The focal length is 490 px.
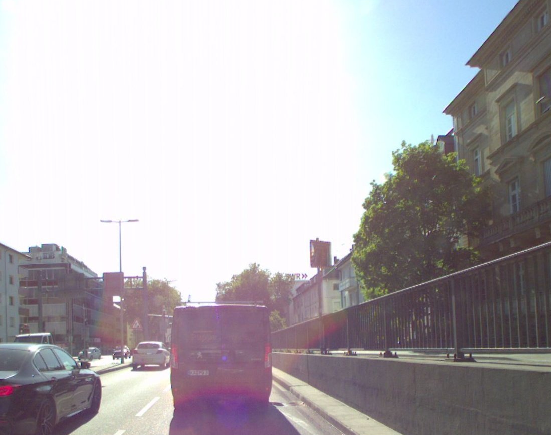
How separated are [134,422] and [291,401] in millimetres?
4182

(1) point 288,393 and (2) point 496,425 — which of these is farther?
(1) point 288,393

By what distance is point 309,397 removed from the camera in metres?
10.4

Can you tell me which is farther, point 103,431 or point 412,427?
point 103,431

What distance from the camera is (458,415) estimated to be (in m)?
4.95

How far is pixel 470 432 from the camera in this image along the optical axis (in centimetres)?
472

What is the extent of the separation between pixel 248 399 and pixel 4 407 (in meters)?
4.78

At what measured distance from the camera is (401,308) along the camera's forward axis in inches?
299

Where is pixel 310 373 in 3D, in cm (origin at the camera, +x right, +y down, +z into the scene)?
(98, 415, 1290)

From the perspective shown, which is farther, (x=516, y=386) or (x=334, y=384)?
(x=334, y=384)

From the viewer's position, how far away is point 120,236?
95.9 ft

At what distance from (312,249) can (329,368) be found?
3.27 meters

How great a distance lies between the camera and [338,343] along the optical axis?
450 inches

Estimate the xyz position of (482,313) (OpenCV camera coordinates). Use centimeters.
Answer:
(218, 103, 536)

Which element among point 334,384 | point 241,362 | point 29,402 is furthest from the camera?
point 334,384

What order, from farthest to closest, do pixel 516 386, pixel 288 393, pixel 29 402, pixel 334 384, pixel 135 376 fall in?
pixel 135 376
pixel 288 393
pixel 334 384
pixel 29 402
pixel 516 386

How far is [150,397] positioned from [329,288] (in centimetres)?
7033

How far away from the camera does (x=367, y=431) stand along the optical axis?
6619mm

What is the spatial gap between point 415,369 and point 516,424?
2060 millimetres

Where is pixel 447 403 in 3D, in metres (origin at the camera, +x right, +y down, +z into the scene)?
(1.85, 1.97, 5.19)

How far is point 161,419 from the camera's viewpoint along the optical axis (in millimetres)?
8261

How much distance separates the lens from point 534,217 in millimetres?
23640

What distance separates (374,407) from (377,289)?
98.7 feet
